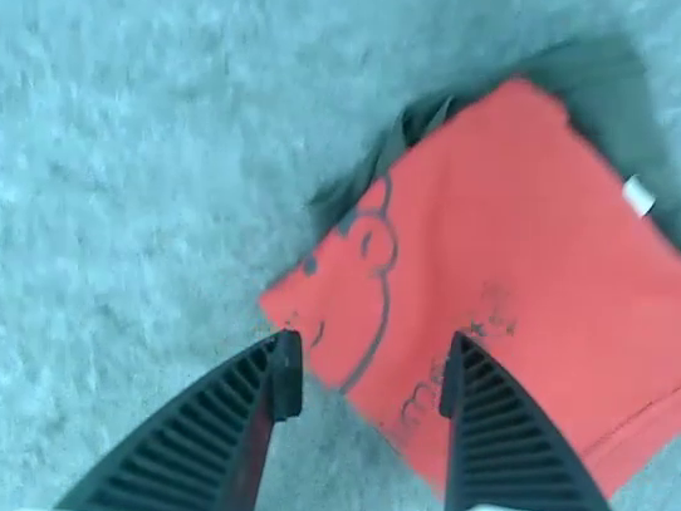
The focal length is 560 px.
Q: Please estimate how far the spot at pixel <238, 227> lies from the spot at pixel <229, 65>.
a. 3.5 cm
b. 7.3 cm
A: b
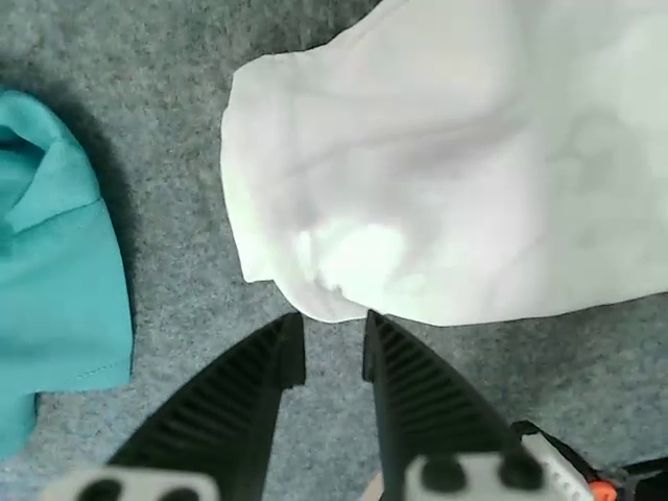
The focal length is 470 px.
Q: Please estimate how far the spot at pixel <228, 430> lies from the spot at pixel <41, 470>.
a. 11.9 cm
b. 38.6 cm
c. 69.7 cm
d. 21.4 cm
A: d
